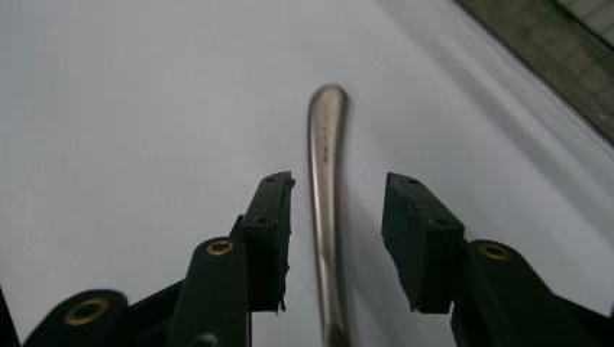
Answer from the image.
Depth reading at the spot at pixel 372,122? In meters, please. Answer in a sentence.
The photo places the spot at pixel 372,122 at a depth of 0.146 m.
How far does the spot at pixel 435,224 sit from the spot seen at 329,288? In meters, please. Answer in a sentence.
The Euclidean distance from the spot seen at 329,288 to the spot at pixel 435,224 measures 0.070 m.
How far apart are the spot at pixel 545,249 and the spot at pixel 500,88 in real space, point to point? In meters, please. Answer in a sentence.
The spot at pixel 545,249 and the spot at pixel 500,88 are 0.072 m apart.
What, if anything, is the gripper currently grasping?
Nothing; its jaws are open
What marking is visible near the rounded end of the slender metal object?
Small, dark engraved-looking marks
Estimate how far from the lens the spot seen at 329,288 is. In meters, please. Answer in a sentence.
The spot seen at 329,288 sits 0.128 m from the camera.
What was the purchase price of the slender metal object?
The photo cannot tell
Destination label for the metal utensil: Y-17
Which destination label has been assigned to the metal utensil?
The assigned destination label is Y-17.
